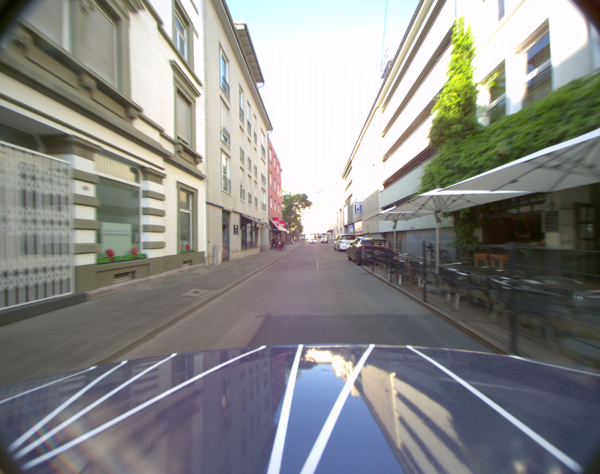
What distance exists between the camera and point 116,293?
5406 mm

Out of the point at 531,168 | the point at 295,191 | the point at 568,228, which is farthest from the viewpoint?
the point at 295,191

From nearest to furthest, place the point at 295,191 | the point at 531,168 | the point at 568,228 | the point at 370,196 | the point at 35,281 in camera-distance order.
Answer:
the point at 531,168
the point at 35,281
the point at 568,228
the point at 370,196
the point at 295,191

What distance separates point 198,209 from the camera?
31.5 feet

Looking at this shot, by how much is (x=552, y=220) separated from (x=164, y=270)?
39.5 ft

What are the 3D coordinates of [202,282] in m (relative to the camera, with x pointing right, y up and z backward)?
(-3.49, -1.54, -7.45)

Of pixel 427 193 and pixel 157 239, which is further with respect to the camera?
pixel 427 193

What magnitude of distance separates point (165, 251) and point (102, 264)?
2.33 metres

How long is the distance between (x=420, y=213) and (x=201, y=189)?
914cm

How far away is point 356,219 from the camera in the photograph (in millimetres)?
32953

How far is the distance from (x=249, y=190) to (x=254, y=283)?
10.9m

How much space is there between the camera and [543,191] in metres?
3.49

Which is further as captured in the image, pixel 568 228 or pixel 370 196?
pixel 370 196

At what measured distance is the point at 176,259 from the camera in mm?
8041

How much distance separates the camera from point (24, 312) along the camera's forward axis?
374cm

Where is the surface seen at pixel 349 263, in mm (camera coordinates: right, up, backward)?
(3057, -1488, -13221)

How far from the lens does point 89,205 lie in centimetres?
474

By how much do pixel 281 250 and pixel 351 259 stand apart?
40.3 ft

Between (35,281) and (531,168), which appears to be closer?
(531,168)

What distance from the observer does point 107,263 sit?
527 cm

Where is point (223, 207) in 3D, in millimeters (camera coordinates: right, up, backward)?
(-4461, 1809, -12088)

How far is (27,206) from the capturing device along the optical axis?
4320 mm

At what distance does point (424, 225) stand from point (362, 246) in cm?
500
